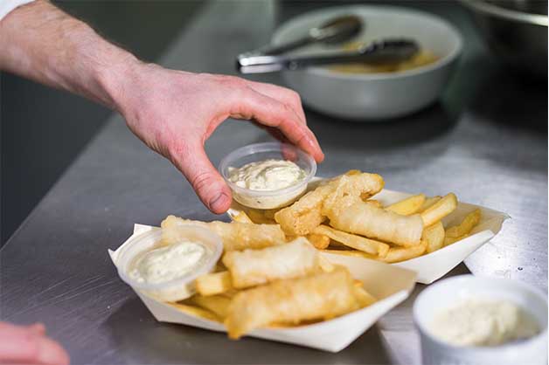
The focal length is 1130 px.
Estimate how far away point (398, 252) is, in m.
0.85
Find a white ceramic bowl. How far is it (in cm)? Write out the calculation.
Position in the image: (382, 84)
Endpoints: (282, 75), (459, 54)
Span in pixels = sqrt((459 - 282)^2 + (75 - 54)^2) = 178 px
Physical span ≈ 18.7 cm
Distance = focal length * physical span / span in pixels = 1130 * 18.7 / 178 = 118.7 cm
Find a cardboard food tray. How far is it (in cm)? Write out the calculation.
Position in the image: (310, 332)
Endpoints: (145, 303), (407, 295)
Span in pixels = sqrt((407 - 145)^2 + (303 - 295)^2) = 262 px
Physical span ≈ 18.4 cm
Distance = focal length * physical span / span in pixels = 1130 * 18.4 / 262 = 79.4 cm
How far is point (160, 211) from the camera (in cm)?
105.2
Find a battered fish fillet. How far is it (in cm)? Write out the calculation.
Position in the image: (293, 302)
Endpoints: (225, 320), (354, 288)
Span in pixels = sqrt((354 - 225)^2 + (320 - 288)^2) = 133 px
Physical span ≈ 9.1 cm
Distance = focal length * physical span / span in pixels = 1130 * 9.1 / 133 = 77.3 cm
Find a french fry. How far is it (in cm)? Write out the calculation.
Position in the image: (354, 241)
Endpoints: (315, 228), (387, 251)
Span in pixels = sqrt((387 - 315)^2 + (251 - 228)^2) = 76 px
Physical span ≈ 5.7 cm
Distance = focal length * physical span / span in pixels = 1130 * 5.7 / 76 = 84.8 cm
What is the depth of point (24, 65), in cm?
108.8
